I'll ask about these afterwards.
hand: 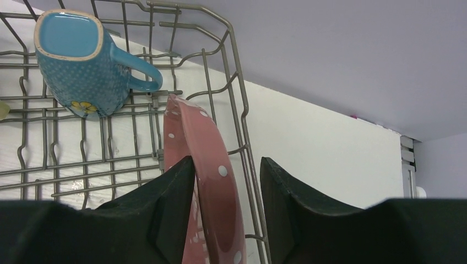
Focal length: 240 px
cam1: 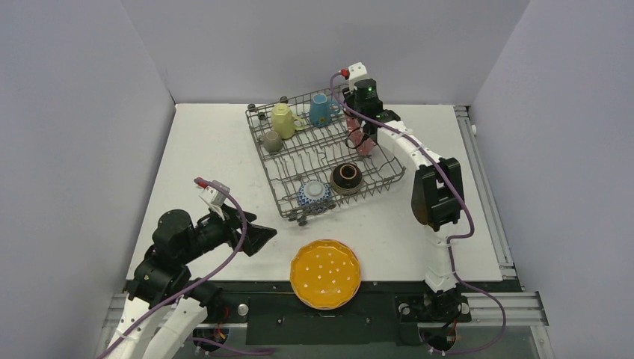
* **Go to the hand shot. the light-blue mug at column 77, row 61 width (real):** 11.3 centimeters
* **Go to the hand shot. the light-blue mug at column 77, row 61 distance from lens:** 19.8 centimeters
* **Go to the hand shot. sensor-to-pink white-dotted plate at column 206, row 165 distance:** 13.5 centimeters
